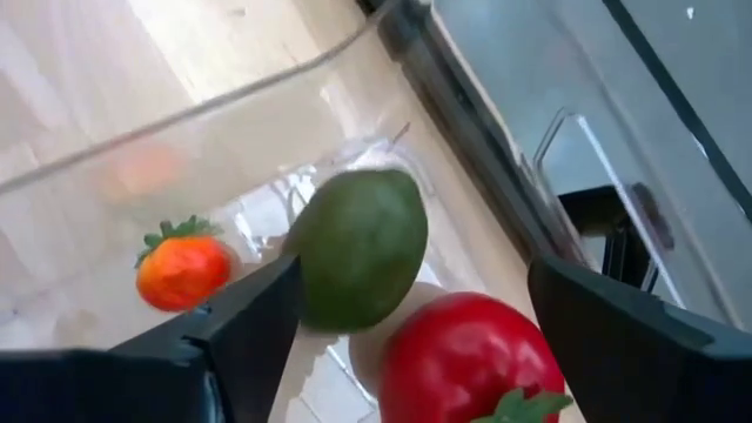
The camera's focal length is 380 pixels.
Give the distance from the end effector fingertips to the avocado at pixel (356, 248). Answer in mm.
23 mm

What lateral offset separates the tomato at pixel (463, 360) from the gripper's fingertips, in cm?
1.7 cm right

